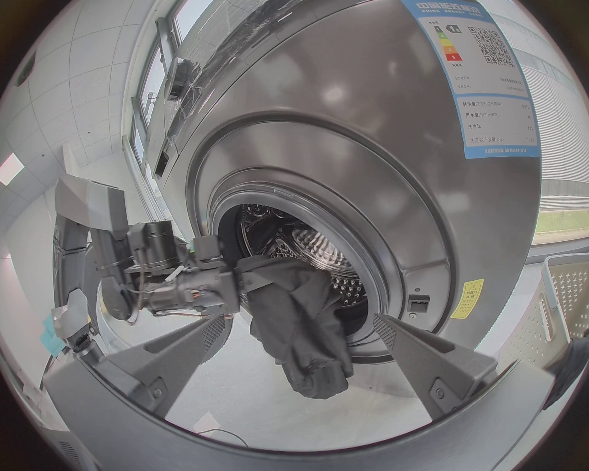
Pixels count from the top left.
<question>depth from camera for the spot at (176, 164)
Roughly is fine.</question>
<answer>22 centimeters from the camera.</answer>
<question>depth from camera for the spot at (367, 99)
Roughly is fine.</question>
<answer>7 centimeters from the camera.</answer>
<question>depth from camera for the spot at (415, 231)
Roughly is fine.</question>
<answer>10 centimeters from the camera.</answer>
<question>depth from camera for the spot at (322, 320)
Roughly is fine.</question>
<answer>22 centimeters from the camera.</answer>
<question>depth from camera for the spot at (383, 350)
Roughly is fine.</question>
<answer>21 centimeters from the camera.</answer>
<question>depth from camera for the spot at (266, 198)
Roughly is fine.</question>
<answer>16 centimeters from the camera.</answer>
